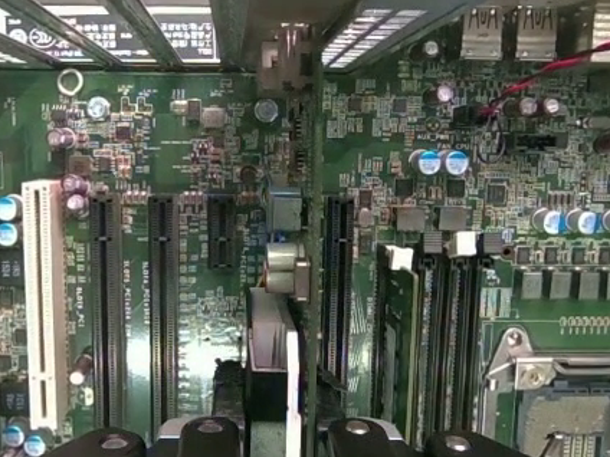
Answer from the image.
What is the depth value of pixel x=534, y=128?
20.8 centimeters.

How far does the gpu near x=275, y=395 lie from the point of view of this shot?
12.7 centimeters.

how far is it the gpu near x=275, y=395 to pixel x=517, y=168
13.0 centimeters.

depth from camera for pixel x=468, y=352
21.6 centimeters.

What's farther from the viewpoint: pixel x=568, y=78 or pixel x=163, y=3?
Pixel x=568, y=78.

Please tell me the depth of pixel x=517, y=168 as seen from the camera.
21.0 centimeters.

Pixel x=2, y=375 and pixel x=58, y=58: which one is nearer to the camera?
Pixel x=58, y=58.

